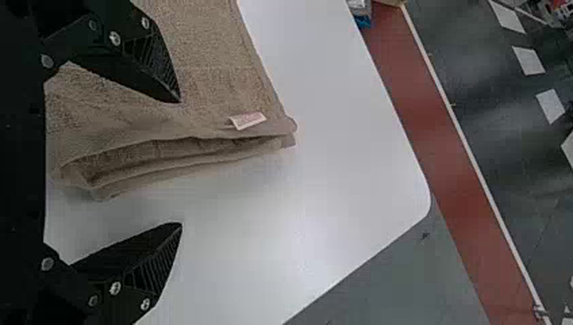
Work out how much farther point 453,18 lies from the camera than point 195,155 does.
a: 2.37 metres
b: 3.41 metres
b: 3.41 metres

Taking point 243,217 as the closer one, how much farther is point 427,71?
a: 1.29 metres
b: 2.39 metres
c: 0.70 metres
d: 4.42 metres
b: 2.39 metres

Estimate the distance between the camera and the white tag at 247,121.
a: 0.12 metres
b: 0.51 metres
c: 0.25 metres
c: 0.25 metres

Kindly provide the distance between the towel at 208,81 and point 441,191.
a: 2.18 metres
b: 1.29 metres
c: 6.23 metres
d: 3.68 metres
a: 2.18 metres

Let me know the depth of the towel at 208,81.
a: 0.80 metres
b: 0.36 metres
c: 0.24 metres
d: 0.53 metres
c: 0.24 metres

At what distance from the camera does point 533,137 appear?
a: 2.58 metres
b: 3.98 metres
b: 3.98 metres

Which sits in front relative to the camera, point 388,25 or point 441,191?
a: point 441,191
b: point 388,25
a: point 441,191

